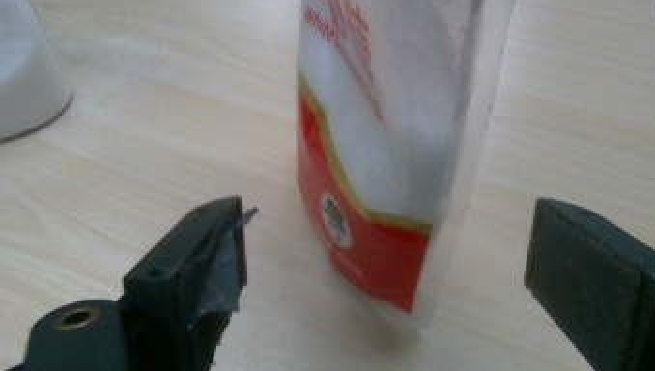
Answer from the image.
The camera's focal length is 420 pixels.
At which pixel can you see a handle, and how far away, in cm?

Not visible

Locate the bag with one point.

383,136

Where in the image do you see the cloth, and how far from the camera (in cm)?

No cloth in view

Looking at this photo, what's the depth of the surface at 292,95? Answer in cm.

28.8 centimetres

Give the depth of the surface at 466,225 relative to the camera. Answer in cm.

20.8 centimetres

